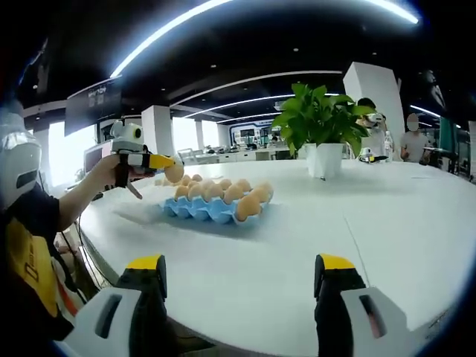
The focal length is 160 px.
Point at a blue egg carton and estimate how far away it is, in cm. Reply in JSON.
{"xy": [216, 215], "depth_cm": 25.9}
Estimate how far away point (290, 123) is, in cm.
48.0
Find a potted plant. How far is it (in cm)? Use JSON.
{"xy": [314, 120], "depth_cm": 44.2}
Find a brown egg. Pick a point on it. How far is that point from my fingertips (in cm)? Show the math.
Where the fingertips would meet: pixel (253, 247), depth ≈ 12.8 cm
Brown egg: pixel (233, 193), depth ≈ 29.9 cm
Forward = object depth − fingertip depth = 29.9 − 12.8 = 17.1 cm
Right of the fingertips ≈ -2.4 cm
Down from the fingertips ≈ -3.6 cm
Straight-line distance = √(forward² + right² + down²) = √(17.1² + (-2.4)² + (-3.6)²) = 17.6 cm
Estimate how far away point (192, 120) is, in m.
5.321
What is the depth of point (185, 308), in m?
0.109
